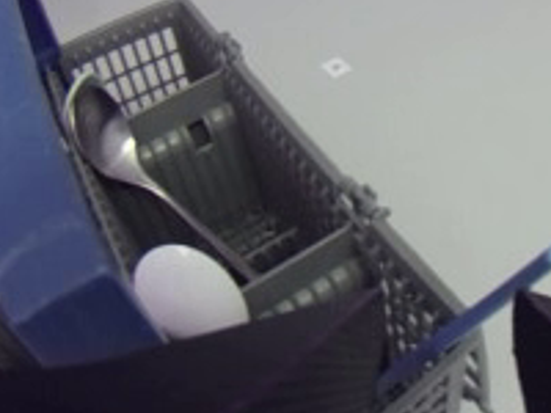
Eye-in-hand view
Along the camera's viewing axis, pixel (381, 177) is 35.1 cm out.
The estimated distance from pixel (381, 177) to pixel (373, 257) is 16.5 cm.
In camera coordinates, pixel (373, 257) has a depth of 19.2 cm.
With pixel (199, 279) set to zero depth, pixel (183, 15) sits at 11.1 cm.
